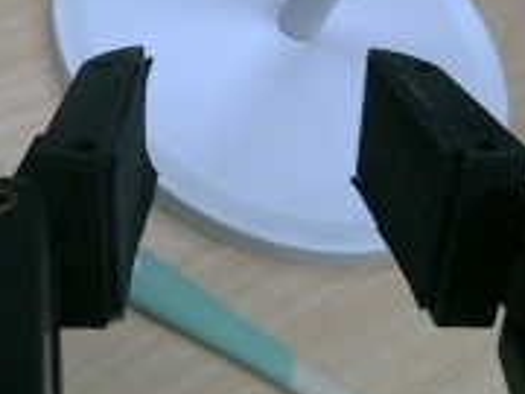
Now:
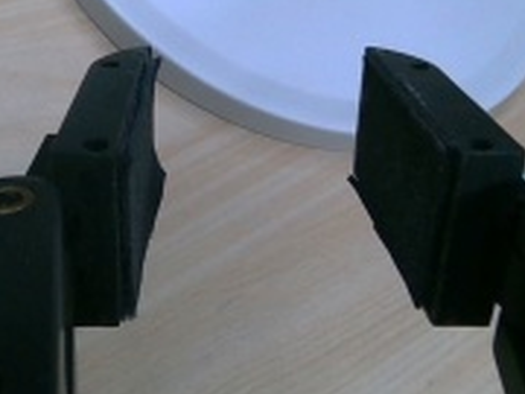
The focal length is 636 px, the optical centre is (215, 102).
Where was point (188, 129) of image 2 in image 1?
[185, 250]
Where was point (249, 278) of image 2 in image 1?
[238, 384]
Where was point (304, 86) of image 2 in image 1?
[285, 209]
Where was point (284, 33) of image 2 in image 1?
[268, 162]
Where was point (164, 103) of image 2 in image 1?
[165, 227]
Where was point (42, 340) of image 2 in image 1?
on the gripper
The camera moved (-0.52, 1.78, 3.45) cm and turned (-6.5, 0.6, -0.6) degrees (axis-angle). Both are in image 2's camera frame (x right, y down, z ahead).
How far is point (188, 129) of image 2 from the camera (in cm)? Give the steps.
Same point in image 1: (185, 250)
Lens distortion: small
Corrected for the turn = (185, 250) rotated by (6.5, -0.6, 0.6) degrees = (178, 175)
Parallax in y = 175 - 129 = 46 px
Pixels from centre = 175 - 102 = 73 px
Depth = (focal length * move down - pixels from centre * move ahead) / parallax = (636 * 1.78 - 73 * 3.45) / 46 = (1132.08 - 251.85) / 46 = 880.23 / 46 = 19.1 cm
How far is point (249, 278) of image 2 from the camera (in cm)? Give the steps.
Same point in image 1: (238, 384)
Lens distortion: small
Corrected for the turn = (238, 384) rotated by (6.5, -0.6, 0.6) degrees = (228, 302)
Parallax in y = 302 - 278 = 24 px
Pixels from centre = 302 - 102 = 200 px
Depth = (focal length * move down - pixels from centre * move ahead) / parallax = (636 * 1.78 - 200 * 3.45) / 24 = (1132.08 - 690) / 24 = 442.08 / 24 = 18.4 cm
